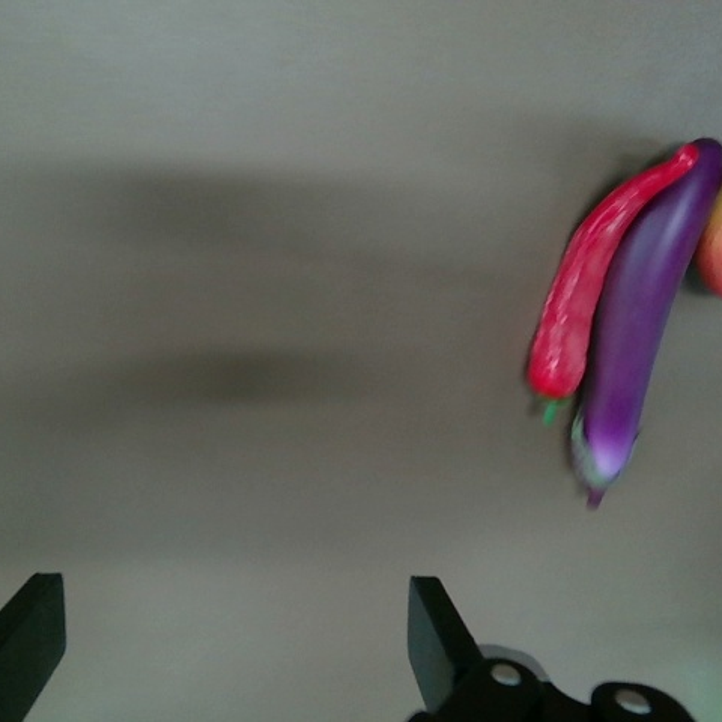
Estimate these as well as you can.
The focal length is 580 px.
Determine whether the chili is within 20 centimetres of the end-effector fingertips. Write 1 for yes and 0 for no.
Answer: 0
